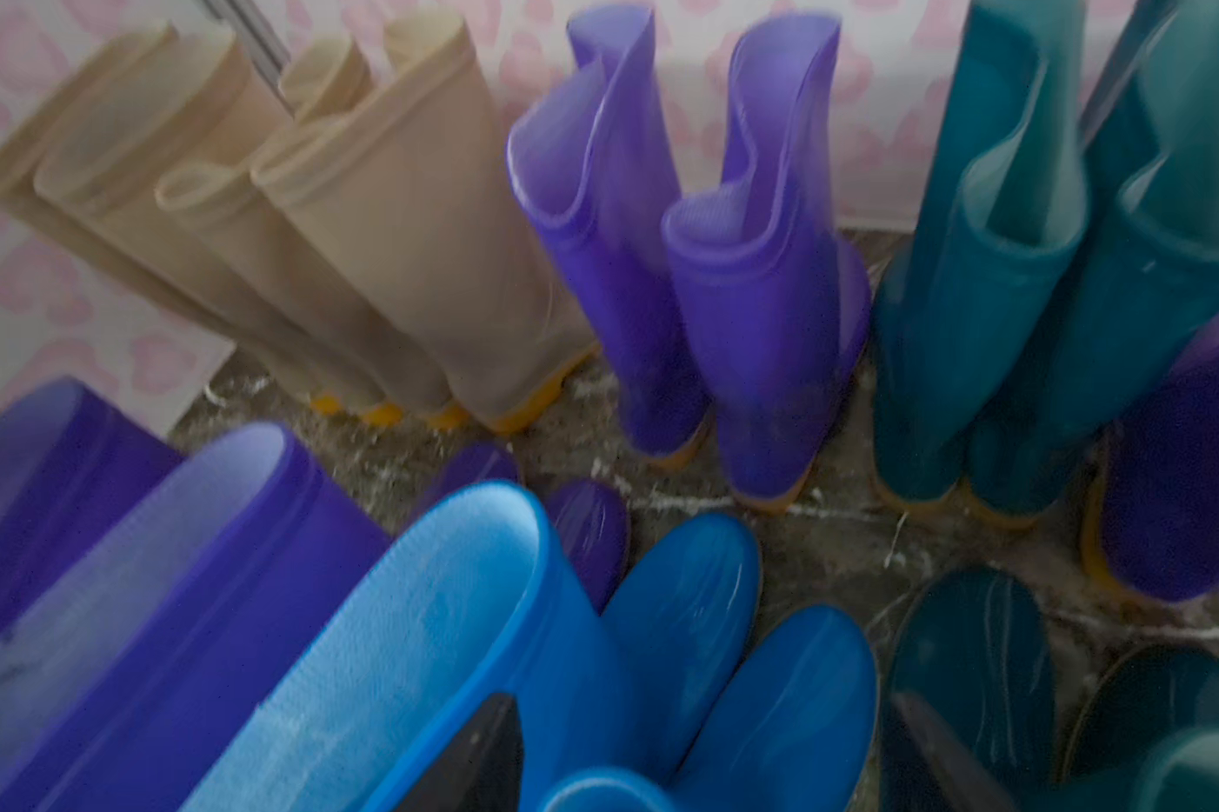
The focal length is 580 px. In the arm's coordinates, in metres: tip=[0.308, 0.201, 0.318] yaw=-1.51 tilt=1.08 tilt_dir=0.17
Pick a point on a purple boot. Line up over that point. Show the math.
Purple boot: at (769, 276)
Spot straight below the gripper: (787, 792)
Gap right in the picture ≈ 0.015 m (measured in the arm's xy plane; from this camera angle, the point appears left of the landing spot)
Gap up in the picture ≈ 0.143 m
Picture right, in the arm's axes = (cos(yaw), sin(yaw)) = (cos(-1.51), sin(-1.51)) = (0.061, -0.998)
Picture up, in the arm's axes = (-sin(yaw), cos(yaw)) = (0.998, 0.061)
Move = gap right × picture right + gap up × picture up = 0.015 × (0.061, -0.998) + 0.143 × (0.998, 0.061) = (0.144, -0.006) m
Target = tip + move = (0.308, 0.201) + (0.144, -0.006) = (0.452, 0.195) m
Length of the move = √(0.144² + (-0.006)²) = 0.144 m
Lined up before the move (within 0.02 m)? 0.144 ≥ 0.02, so no
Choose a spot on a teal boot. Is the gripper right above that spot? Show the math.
Teal boot: at (1001, 222)
Spot straight below the gripper: (787, 792)
Gap right in the picture ≈ 0.097 m
Gap up in the picture ≈ 0.149 m
Picture right, in the arm's axes = (cos(yaw), sin(yaw)) = (cos(-1.51), sin(-1.51)) = (0.061, -0.998)
Picture up, in the arm's axes = (-sin(yaw), cos(yaw)) = (0.998, 0.061)
Move = gap right × picture right + gap up × picture up = 0.097 × (0.061, -0.998) + 0.149 × (0.998, 0.061) = (0.155, -0.088) m
Target = tip + move = (0.308, 0.201) + (0.155, -0.088) = (0.463, 0.113) m
Length of the move = √(0.155² + (-0.088)²) = 0.178 m
Lined up (within 0.02 m)? 0.178 ≥ 0.02, so no
